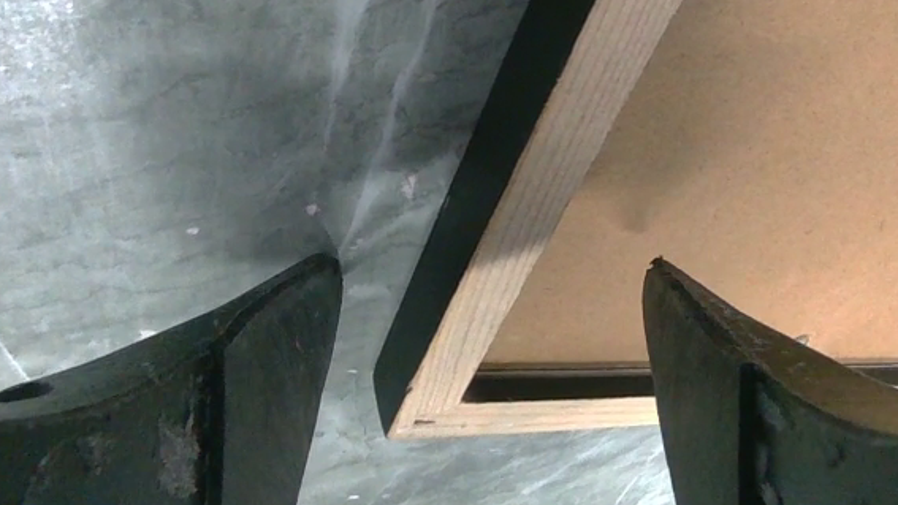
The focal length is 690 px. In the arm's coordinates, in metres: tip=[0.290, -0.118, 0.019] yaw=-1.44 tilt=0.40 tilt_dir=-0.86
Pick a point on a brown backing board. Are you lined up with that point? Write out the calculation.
Brown backing board: pixel (894, 159)
Going straight down, the gripper lands at: (488, 268)
Gap right in the image ≈ 0.109 m
Gap up in the image ≈ 0.004 m
Image right, in the arm's axes = (cos(yaw), sin(yaw)) = (cos(-1.44), sin(-1.44)) = (0.130, -0.991)
Image up, in the arm's axes = (-sin(yaw), cos(yaw)) = (0.991, 0.130)
Move = gap right × image right + gap up × image up = 0.109 × (0.130, -0.991) + 0.004 × (0.991, 0.130) = (0.018, -0.107) m
Goal = tip + move = (0.290, -0.118) + (0.018, -0.107) = (0.308, -0.225) m
Distance to move = √(0.018² + (-0.107)²) = 0.109 m
Lined up (within 0.02 m)? 0.109 ≥ 0.02, so no
